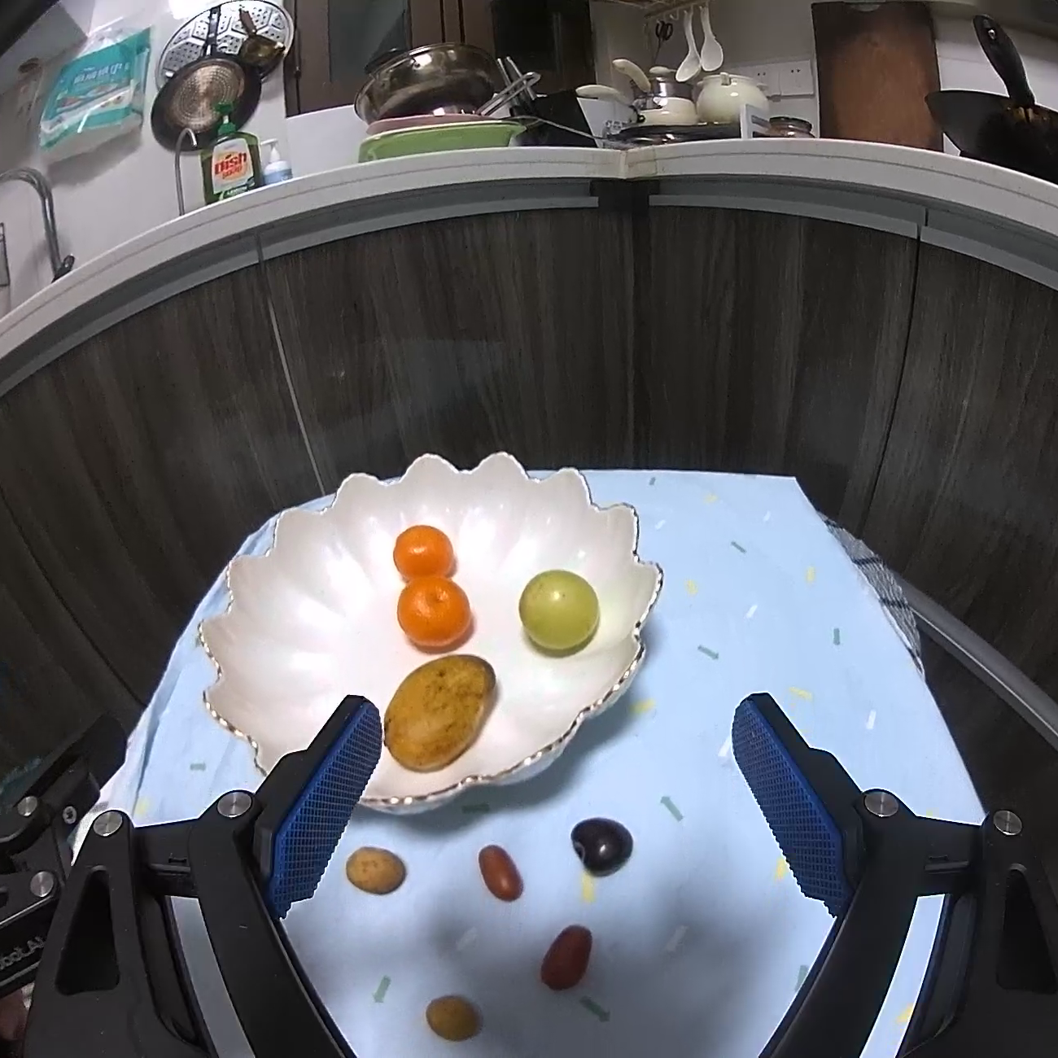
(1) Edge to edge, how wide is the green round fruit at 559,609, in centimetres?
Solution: Best guess: 5 cm.
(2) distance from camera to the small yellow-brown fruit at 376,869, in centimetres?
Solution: Estimated at 19 cm.
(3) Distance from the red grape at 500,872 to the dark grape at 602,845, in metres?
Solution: 0.05 m
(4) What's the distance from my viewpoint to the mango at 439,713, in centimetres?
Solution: Approximately 24 cm.
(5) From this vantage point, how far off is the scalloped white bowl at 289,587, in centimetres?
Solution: Depth: 33 cm.
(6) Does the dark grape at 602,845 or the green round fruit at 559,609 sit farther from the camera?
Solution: The green round fruit sits farther back.
